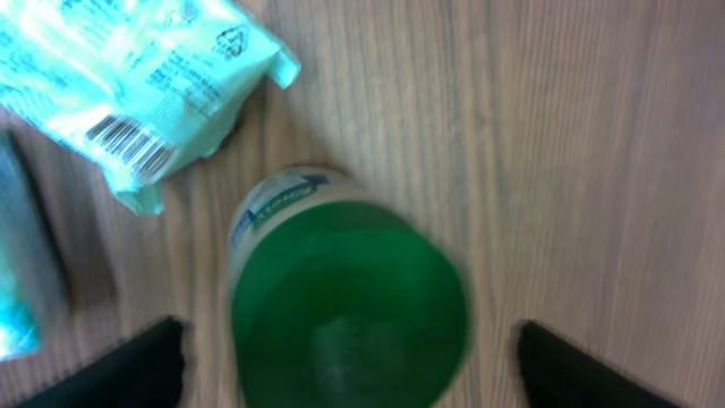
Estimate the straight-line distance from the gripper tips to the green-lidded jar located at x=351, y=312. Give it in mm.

about 11 millimeters

